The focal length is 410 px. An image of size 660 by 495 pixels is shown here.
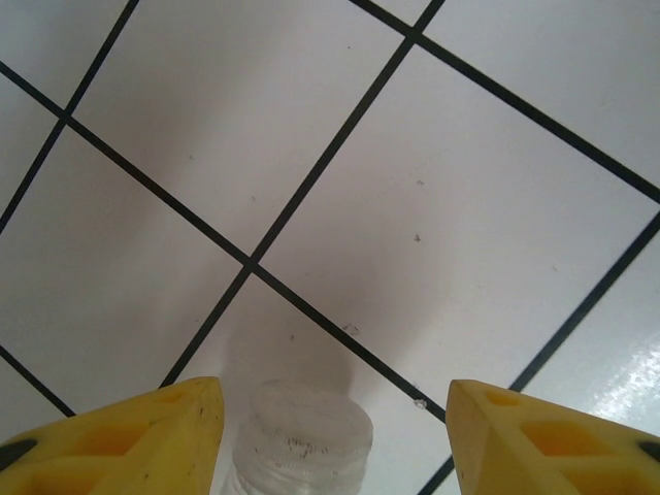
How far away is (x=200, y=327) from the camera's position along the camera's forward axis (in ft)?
0.518

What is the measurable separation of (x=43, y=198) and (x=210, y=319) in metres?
0.089

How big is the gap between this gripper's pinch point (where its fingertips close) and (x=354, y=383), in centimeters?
5.6

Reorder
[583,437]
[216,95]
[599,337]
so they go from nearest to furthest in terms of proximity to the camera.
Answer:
1. [583,437]
2. [599,337]
3. [216,95]

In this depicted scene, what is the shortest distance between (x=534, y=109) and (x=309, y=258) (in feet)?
0.298

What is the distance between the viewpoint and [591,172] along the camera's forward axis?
131 mm

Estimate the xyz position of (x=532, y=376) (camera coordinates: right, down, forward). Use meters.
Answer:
(0.069, 0.043, 0.136)

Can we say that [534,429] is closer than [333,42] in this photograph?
Yes

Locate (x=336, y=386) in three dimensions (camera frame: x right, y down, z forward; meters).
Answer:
(0.003, 0.050, 0.148)

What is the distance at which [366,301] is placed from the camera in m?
0.146

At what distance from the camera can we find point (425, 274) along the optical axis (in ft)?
0.465

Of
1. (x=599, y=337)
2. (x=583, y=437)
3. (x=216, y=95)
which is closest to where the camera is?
(x=583, y=437)

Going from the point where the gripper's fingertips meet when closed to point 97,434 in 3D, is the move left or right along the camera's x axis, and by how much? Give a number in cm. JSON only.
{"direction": "left", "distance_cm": 4.1}

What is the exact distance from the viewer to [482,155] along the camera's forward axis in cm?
13.7

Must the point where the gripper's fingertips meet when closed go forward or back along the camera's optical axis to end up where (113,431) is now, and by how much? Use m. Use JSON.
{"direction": "back", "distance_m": 0.023}

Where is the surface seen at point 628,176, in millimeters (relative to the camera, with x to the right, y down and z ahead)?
(96, -23, 129)

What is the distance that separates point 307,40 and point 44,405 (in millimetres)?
184

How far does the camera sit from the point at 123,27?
0.160 metres

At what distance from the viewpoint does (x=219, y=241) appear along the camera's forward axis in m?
0.155

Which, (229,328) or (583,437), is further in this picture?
(229,328)

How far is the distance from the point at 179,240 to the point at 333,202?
0.204 feet

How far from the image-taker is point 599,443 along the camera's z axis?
0.211 feet

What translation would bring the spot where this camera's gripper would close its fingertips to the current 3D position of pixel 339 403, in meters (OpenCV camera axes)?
(0.003, 0.019, 0.047)

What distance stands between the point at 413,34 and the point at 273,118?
56 millimetres

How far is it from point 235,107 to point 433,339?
0.364 feet

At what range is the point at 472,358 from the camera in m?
0.140

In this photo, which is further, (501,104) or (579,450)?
(501,104)
